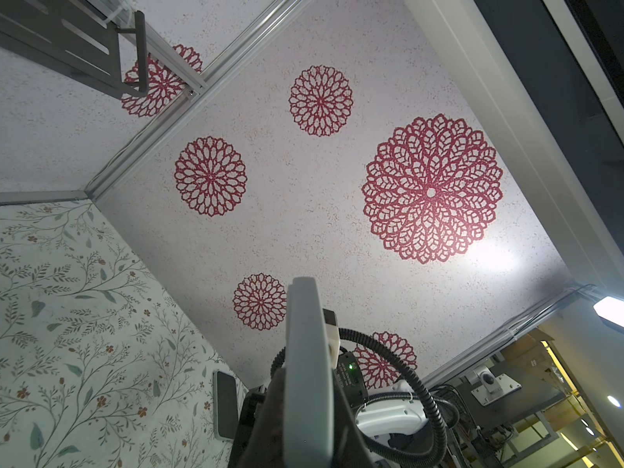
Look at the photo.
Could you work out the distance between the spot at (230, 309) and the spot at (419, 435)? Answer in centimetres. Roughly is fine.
They're about 57 centimetres apart.

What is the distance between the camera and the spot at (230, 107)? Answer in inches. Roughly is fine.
Close to 28 inches.

